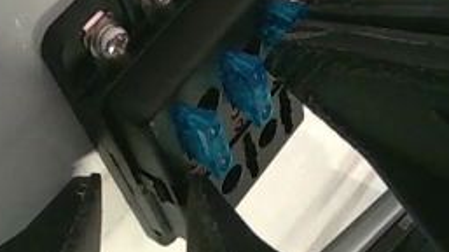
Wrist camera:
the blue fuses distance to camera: 137mm
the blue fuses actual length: 14mm
